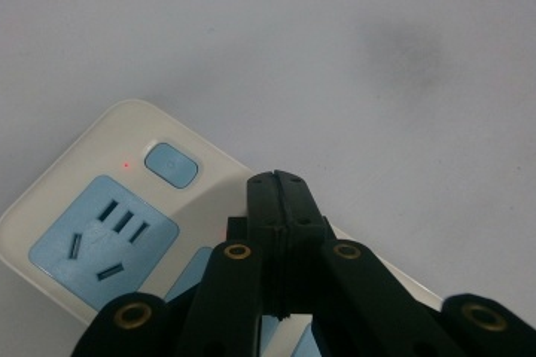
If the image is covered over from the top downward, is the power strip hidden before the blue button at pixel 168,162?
No
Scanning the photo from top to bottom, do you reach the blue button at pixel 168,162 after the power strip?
No
